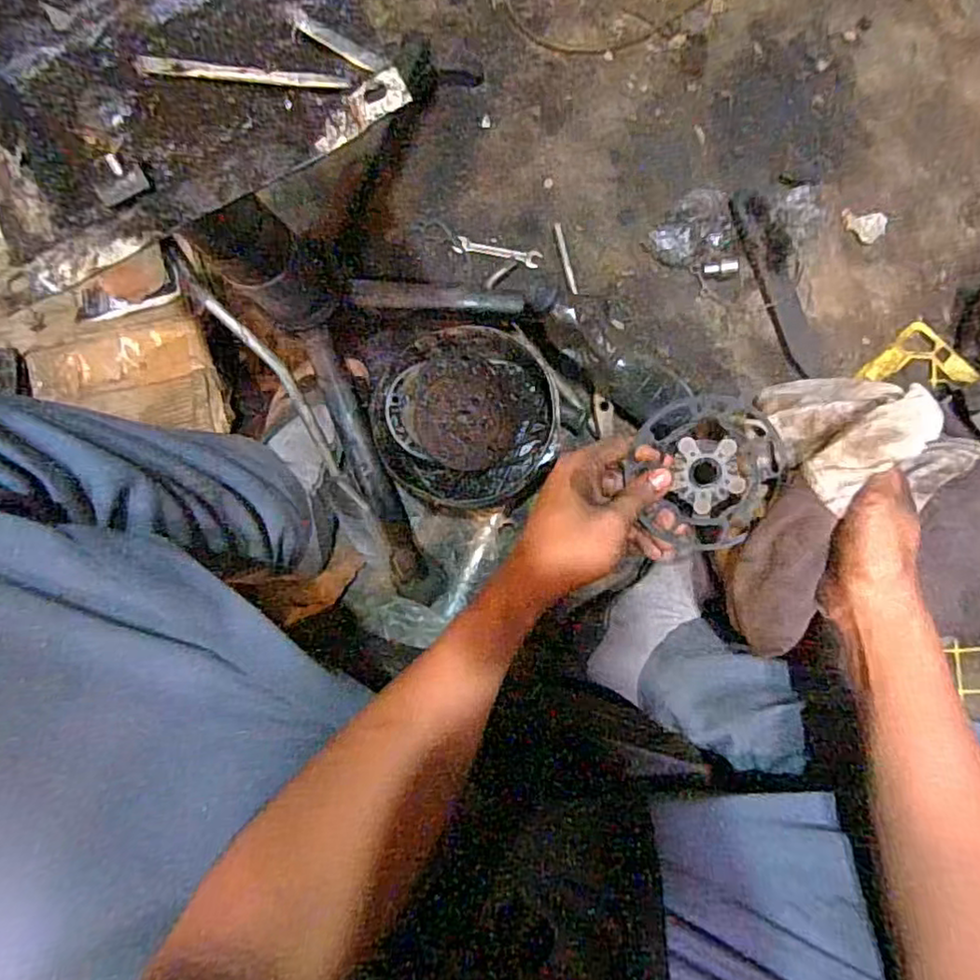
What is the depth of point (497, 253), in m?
0.754
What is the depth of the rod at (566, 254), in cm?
74.6
